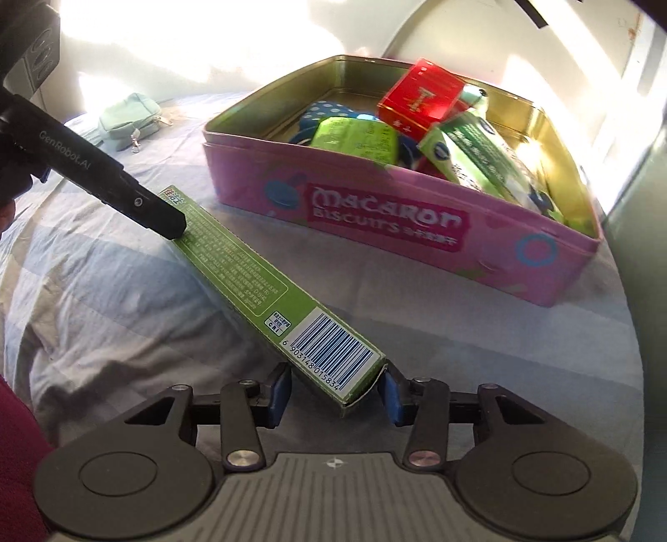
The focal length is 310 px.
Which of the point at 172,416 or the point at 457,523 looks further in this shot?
the point at 172,416

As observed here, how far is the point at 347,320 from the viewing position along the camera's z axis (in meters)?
0.191

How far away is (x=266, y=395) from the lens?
0.322ft

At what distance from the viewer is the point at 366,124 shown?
27.0 cm

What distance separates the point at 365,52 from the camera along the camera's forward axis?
0.352m

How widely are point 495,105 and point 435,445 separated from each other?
45.1cm

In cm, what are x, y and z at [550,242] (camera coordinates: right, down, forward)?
(13.3, -3.3, 15.9)

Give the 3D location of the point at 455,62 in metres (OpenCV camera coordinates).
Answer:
(0.168, -0.332, 0.327)

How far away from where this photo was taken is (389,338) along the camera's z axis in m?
0.185

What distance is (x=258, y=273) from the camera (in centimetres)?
14.1

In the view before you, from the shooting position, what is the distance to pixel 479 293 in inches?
8.12

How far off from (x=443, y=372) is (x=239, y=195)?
20.0 cm

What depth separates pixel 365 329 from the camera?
0.616 feet

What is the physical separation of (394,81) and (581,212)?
1.070 feet

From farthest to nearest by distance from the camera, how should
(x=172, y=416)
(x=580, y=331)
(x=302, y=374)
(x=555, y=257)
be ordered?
(x=580, y=331), (x=555, y=257), (x=302, y=374), (x=172, y=416)

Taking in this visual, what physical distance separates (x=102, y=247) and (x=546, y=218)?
0.352 metres

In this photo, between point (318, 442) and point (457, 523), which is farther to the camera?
point (318, 442)
